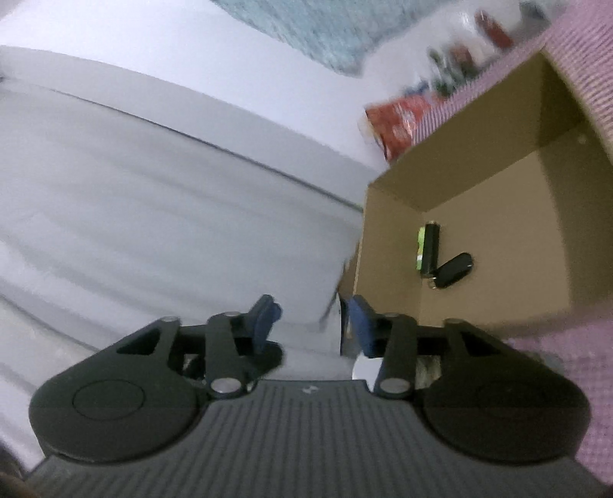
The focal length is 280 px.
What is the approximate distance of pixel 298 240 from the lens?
1338mm

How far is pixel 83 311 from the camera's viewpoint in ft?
2.81

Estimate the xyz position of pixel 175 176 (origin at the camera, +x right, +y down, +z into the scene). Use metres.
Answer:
(-0.589, -0.259, 1.145)

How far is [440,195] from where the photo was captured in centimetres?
40.4

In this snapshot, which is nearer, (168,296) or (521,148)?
(521,148)

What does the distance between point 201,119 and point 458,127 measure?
1042 millimetres

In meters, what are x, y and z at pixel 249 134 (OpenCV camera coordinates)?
(-0.245, -0.412, 1.099)

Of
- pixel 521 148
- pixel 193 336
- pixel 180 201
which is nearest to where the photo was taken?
pixel 193 336

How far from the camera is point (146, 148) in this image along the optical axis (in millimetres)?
1098

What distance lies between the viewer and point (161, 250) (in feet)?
3.52

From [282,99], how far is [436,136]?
2.997 feet

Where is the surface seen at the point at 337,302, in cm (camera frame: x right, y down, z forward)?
(14.0, 33.1, 138.8)

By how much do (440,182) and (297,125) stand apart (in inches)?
31.60

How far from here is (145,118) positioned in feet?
3.52

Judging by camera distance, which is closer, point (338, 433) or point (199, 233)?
point (338, 433)

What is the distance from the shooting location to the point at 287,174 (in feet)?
4.25

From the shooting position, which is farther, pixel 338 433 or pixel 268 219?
pixel 268 219

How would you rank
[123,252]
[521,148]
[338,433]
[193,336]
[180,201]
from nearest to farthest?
[338,433], [193,336], [521,148], [123,252], [180,201]

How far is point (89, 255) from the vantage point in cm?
91.6

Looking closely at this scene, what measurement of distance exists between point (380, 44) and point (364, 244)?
1.21 metres

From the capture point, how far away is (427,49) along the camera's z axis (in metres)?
1.06

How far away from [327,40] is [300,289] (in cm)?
121.9

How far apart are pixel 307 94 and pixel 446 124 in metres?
0.99
